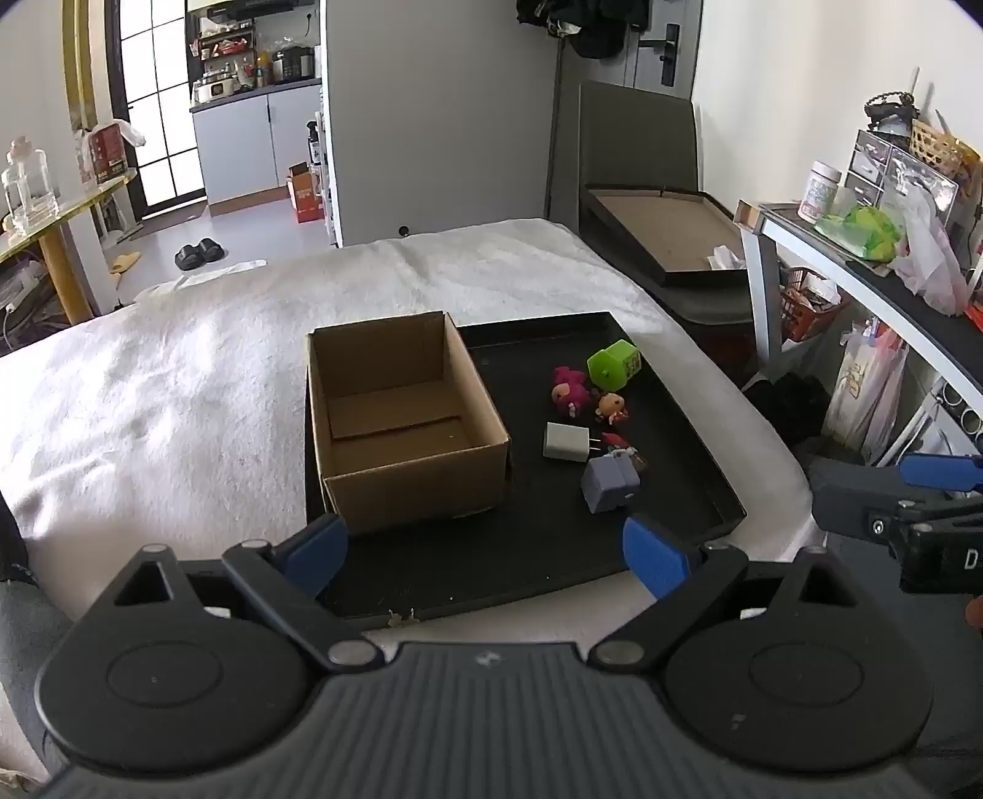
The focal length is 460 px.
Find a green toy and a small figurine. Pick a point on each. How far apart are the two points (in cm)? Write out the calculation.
Green toy: pixel (615, 364), depth ≈ 50.5 cm
Small figurine: pixel (571, 395), depth ≈ 48.6 cm
Gap in the image plane ≈ 6.6 cm
Depth gap = 50.5 - 48.6 = 1.9 cm
Straight-line distance = √(gap in the image plane² + depth gap²) = √(6.6² + 1.9²) = 6.9 cm
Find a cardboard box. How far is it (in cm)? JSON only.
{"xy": [411, 439], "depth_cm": 45.9}
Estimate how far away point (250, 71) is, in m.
1.93
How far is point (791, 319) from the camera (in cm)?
66.1
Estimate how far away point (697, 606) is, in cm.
6.7
